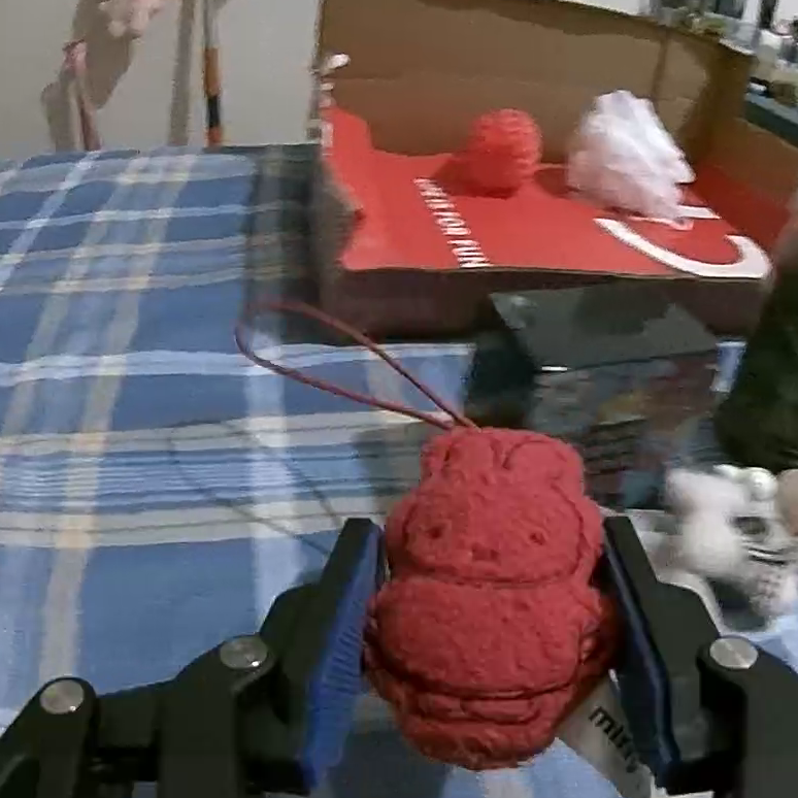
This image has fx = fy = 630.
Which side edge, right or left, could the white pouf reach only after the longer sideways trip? left
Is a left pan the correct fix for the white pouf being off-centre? no
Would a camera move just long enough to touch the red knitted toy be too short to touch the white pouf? yes
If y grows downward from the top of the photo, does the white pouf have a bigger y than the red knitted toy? no
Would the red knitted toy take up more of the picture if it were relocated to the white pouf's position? no
